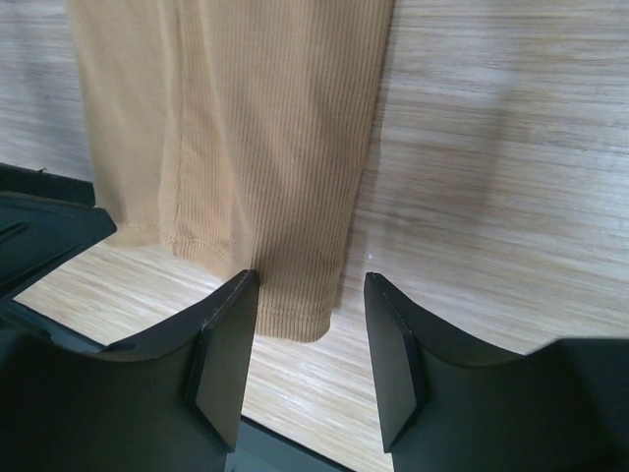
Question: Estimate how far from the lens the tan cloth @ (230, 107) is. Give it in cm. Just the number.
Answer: 14.8

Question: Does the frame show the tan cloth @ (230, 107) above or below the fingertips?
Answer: above

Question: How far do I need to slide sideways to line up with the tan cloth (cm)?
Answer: 3.0 left

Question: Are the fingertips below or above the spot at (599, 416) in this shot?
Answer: above

